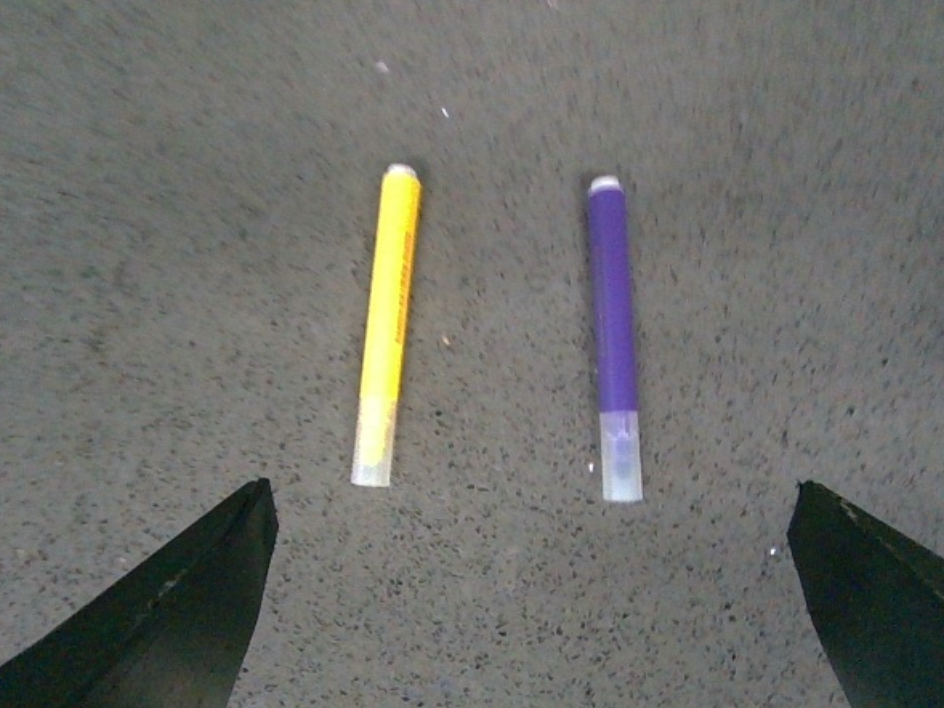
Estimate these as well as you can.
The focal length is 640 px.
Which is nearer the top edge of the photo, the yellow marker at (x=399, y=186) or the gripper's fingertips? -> The yellow marker at (x=399, y=186) is nearer the top of the photo than the gripper's fingertips.
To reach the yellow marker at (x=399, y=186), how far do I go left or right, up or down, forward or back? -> Roughly 3.5 cm to the left, 0.6 cm up and 18.0 cm forward.
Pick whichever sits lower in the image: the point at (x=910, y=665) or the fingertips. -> The point at (x=910, y=665) is lower in the image.
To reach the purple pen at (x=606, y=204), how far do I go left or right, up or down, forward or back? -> Roughly 4.7 cm to the right, 0.0 cm up and 17.7 cm forward.
